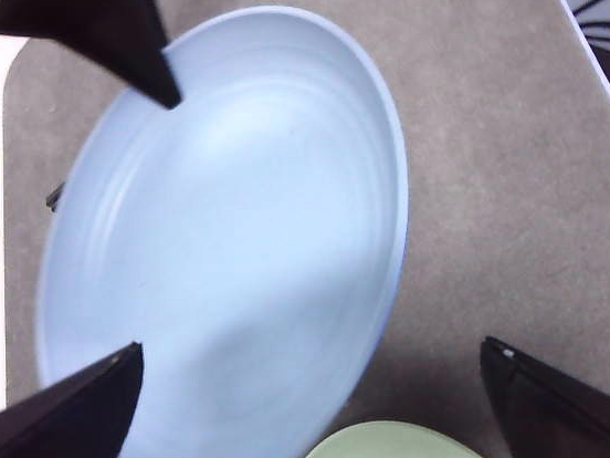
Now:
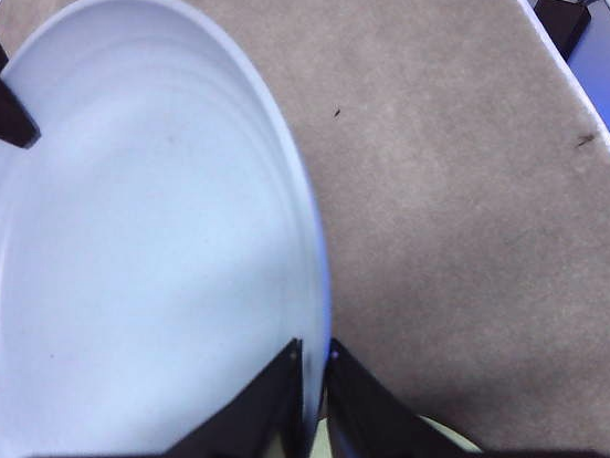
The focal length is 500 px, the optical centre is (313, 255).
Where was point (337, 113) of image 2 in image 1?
hidden
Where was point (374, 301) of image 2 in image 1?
[405, 318]
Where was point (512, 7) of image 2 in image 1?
[574, 47]
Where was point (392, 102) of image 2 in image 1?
[445, 126]
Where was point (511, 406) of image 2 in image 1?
hidden
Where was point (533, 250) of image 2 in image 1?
[574, 284]
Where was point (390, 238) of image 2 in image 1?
[428, 258]
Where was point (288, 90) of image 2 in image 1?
hidden
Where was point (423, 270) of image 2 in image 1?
[459, 293]
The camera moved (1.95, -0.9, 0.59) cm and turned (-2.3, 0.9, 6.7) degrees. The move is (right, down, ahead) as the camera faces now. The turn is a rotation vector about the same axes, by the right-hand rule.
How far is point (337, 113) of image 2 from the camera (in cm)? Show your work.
In image 1: hidden, so can't triangulate
Estimated depth: about 35.7 cm
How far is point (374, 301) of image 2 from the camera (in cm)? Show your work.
In image 1: (405, 318)
Lens distortion: small
With the camera's turn undone = (405, 318) rotated by (2.3, -0.9, -6.7) degrees = (402, 287)
Shift in x = 402 - 374 = 28 px
Pixels from centre = 402 - 313 = 89 px
Depth = (focal length * move right - pixels from centre * move ahead) / shift = (500 * 1.95 - 89 * 0.59) / 28 = (975 - 52.51) / 28 = 922.49 / 28 = 32.9 cm
